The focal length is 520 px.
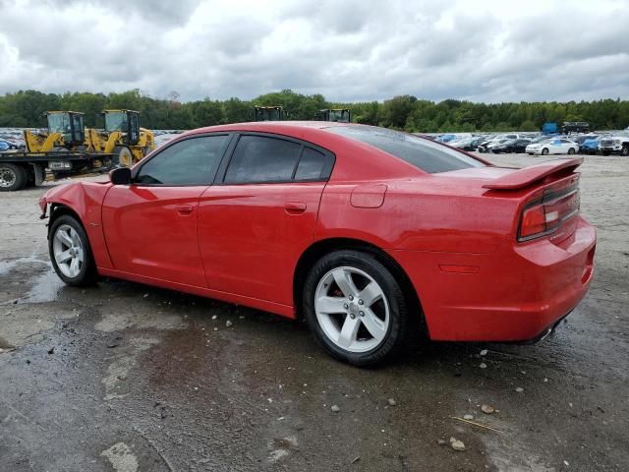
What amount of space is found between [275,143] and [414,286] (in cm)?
144

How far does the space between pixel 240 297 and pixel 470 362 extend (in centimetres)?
161

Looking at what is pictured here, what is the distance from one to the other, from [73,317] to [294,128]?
2403 mm

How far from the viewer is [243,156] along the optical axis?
3732 millimetres

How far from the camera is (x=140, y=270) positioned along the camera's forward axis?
14.1 ft

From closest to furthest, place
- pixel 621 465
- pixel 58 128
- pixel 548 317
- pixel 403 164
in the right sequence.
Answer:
pixel 621 465 < pixel 548 317 < pixel 403 164 < pixel 58 128

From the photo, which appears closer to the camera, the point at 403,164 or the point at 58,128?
the point at 403,164

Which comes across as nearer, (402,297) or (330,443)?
(330,443)

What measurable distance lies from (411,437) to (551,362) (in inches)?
50.3

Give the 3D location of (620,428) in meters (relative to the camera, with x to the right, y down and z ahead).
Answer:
(1.50, 0.94, 2.53)

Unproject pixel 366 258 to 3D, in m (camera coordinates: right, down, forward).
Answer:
(0.30, 0.13, 3.01)

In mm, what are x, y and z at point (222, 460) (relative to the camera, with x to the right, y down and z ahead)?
(-419, 1024, 2350)

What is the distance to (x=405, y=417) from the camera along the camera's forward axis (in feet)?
8.77

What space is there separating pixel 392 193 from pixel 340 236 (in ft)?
1.32

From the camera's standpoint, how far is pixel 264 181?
3529mm

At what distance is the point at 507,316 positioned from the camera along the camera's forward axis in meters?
2.67

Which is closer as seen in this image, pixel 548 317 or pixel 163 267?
pixel 548 317

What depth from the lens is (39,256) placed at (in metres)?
6.44

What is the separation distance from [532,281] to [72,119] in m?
22.5

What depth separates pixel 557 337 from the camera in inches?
143

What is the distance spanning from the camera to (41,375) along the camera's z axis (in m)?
3.21

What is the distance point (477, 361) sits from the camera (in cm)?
329

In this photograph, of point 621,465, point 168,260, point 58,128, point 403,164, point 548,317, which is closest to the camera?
point 621,465
